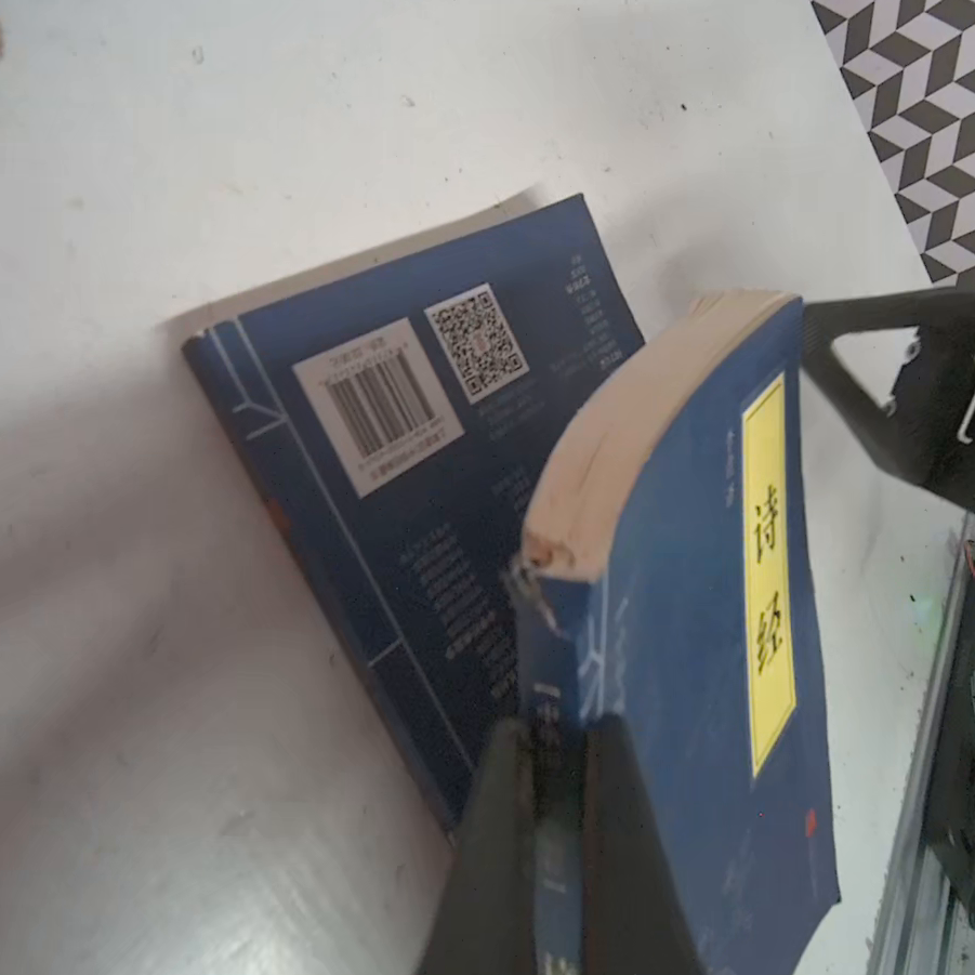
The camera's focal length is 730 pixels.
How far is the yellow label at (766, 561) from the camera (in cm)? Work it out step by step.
True size ≈ 7.7 cm
Edge pixels: (761, 393), (773, 748)
Apparent size = sqrt((773 - 761)^2 + (748 - 393)^2) = 355 px
Depth = focal length * true size / apparent size = 730 * 7.7 / 355 = 15.8 cm
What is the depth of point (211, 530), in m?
0.147
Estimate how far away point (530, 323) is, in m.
0.214
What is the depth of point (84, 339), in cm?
14.1
